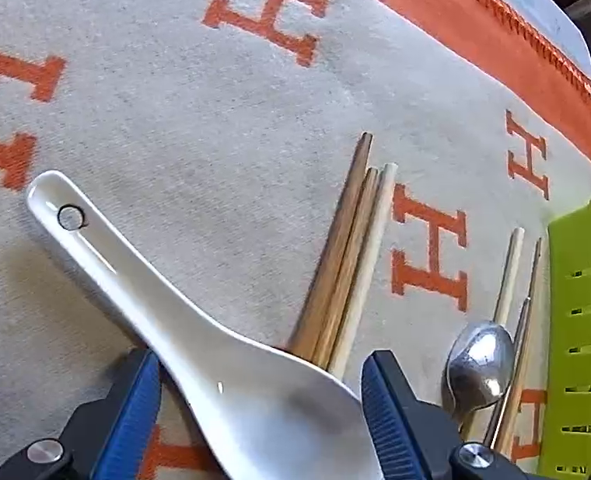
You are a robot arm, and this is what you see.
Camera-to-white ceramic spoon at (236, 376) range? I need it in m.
~0.128 m
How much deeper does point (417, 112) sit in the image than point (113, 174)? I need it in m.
~0.078 m
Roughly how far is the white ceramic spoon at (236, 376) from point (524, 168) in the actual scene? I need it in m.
~0.209 m
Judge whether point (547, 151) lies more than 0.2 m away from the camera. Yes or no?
Yes
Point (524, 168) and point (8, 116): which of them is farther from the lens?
Point (524, 168)
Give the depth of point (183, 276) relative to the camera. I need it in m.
~0.134 m
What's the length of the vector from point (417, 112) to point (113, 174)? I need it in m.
~0.138 m
